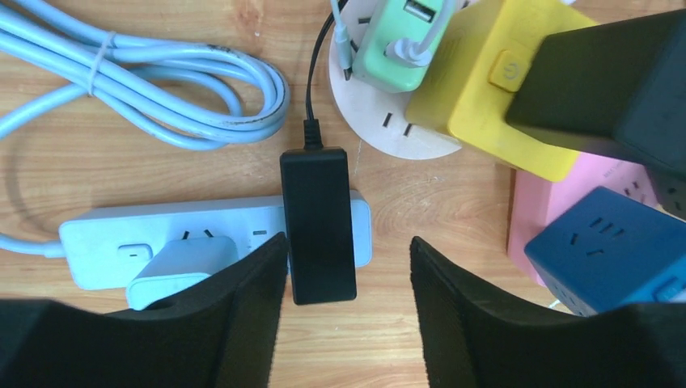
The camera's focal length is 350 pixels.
If the gripper slid straight sideways into the yellow cube at <496, 31>, which side of the yellow cube at <496, 31>, as the camera sees it, would take the hit, right or left?
Answer: left
From the camera's viewpoint, should the yellow cube at <496, 31> be moved right or left to close the sideways gap to the white power strip at <115, 238>?
Answer: left
To stretch a string straight from the camera to one object, which needs the shorter string, the pink block at <544, 198> or the yellow cube at <496, 31>?
Answer: the yellow cube
Is it untrue that the white power strip at <115, 238> is not right of the pink block at <544, 198>?
Answer: no
Imagine walking toward the camera from a point far beyond both objects along its line of sight. Which would you reach second, the pink block at <544, 198> or the yellow cube at <496, 31>?
Answer: the yellow cube
